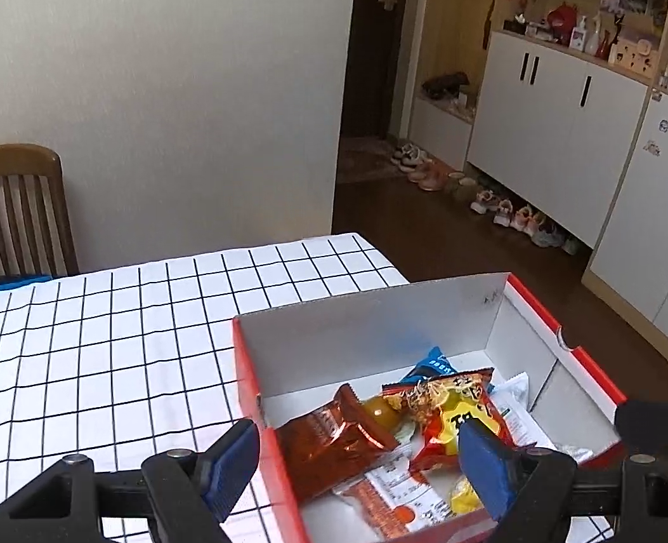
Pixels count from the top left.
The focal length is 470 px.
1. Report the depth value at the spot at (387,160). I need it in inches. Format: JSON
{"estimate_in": 112.1}
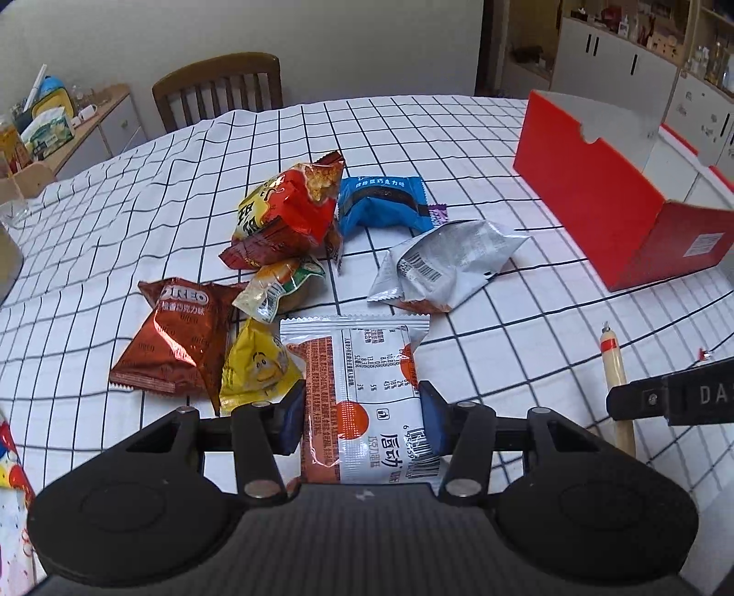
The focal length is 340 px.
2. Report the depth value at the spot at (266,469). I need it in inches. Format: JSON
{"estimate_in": 2.6}
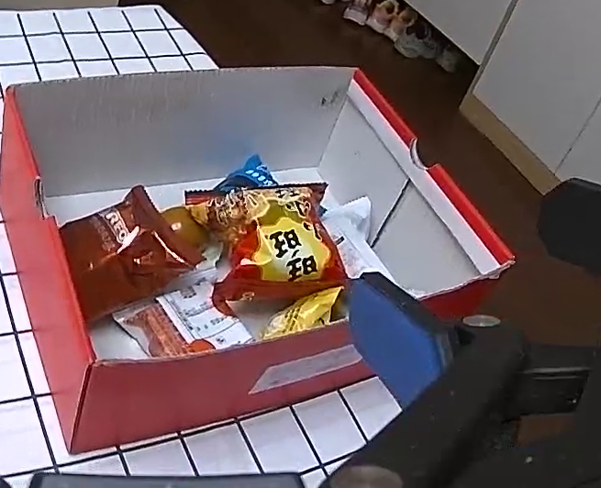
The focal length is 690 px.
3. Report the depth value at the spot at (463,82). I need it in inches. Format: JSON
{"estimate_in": 90.4}
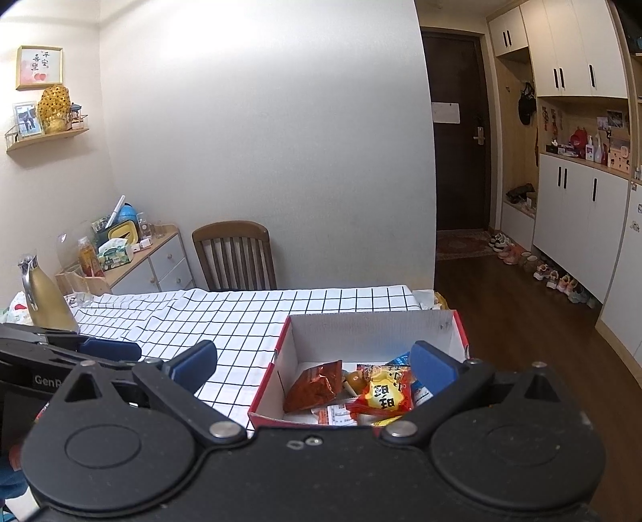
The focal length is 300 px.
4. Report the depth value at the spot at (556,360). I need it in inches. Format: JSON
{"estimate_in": 45.6}
